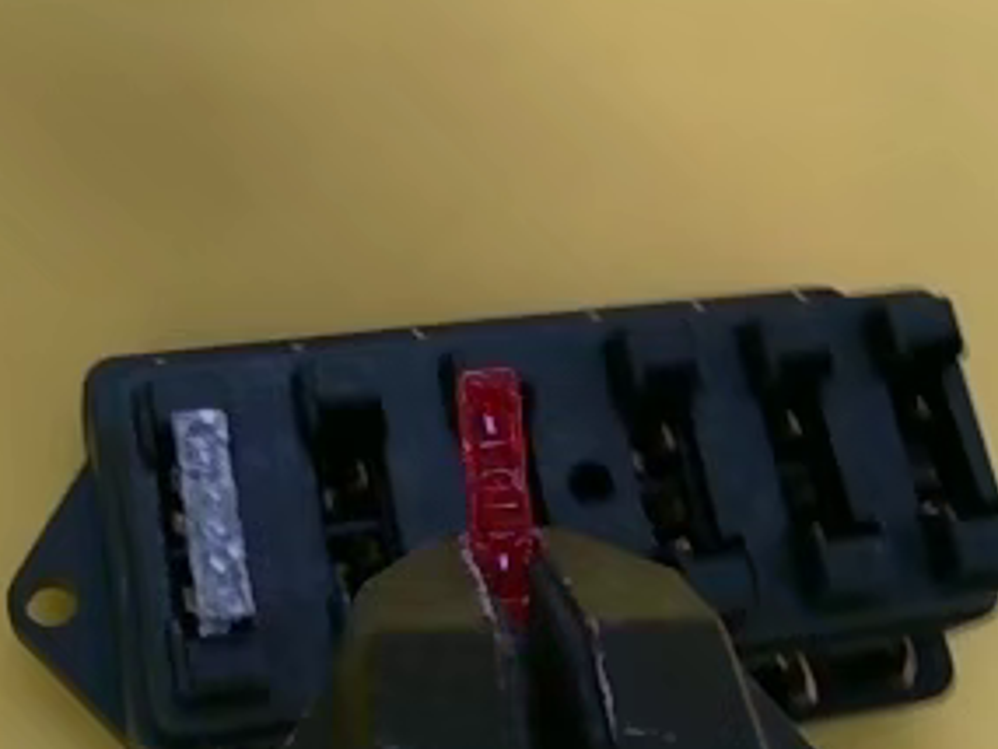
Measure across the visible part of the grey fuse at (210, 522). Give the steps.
Actual span: about 2.2 cm
Opposite edges: (195, 412), (226, 630)
Span in the image = sqrt((226 - 195)^2 + (630 - 412)^2) = 220 px
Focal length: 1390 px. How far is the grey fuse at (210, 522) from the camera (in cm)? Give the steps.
Depth = focal length * actual span / span in the image = 1390 * 2.2 / 220 = 13.9 cm
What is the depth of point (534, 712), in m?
0.08
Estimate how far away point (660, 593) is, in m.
0.08
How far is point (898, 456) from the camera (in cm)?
14.3
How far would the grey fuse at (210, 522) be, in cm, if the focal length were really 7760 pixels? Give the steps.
Depth = focal length * actual span / span in the image = 7760 * 2.2 / 220 = 77.6 cm
